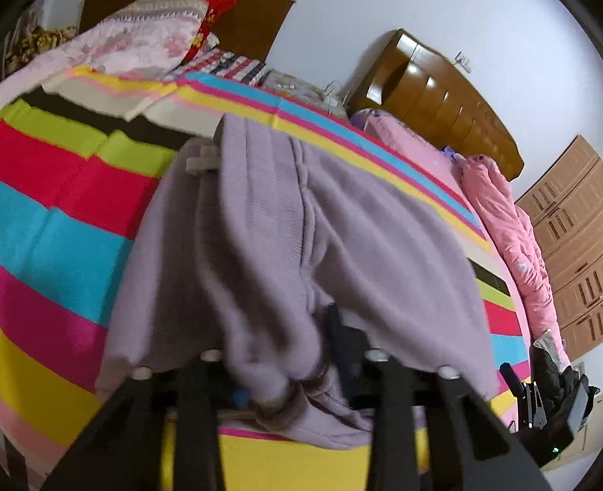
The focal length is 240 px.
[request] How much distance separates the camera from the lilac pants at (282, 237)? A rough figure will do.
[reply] 12 cm.
